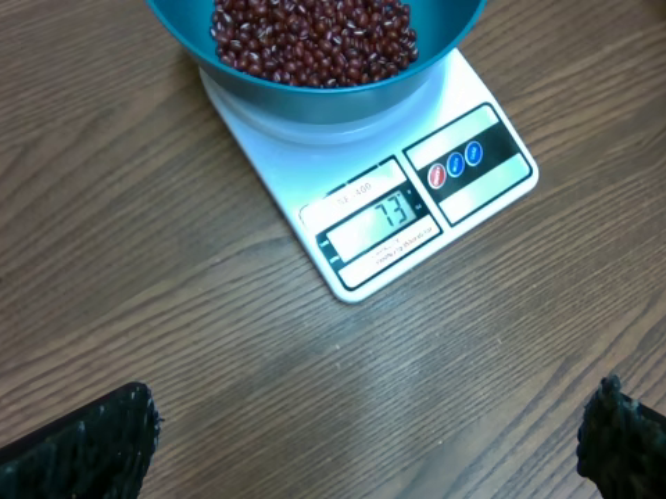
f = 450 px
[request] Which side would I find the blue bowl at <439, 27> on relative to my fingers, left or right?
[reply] right
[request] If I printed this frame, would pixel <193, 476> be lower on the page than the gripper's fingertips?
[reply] yes
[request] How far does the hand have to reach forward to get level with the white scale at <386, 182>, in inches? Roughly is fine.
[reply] 7 in
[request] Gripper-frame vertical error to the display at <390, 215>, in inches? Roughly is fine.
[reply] 1 in down
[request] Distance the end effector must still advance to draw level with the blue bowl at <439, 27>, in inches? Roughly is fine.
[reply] 8 in
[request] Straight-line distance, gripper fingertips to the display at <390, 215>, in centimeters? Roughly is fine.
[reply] 18 cm
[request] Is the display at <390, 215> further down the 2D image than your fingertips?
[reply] no
